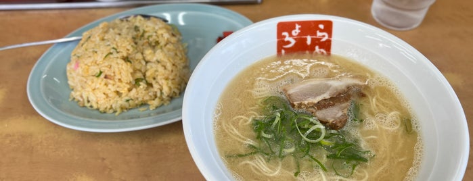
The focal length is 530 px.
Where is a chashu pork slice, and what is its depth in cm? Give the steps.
Location: (325, 98)
Opposite edges: (286, 96), (362, 95)
Span in pixels = sqrt((362 - 286)^2 + (96 - 95)^2) = 76 px
Physical span: about 6.1 cm
Distance = focal length * physical span / span in pixels = 530 * 6.1 / 76 = 42.5 cm
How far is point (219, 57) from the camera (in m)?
0.42
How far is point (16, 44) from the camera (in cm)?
58.0
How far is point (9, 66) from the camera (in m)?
0.56
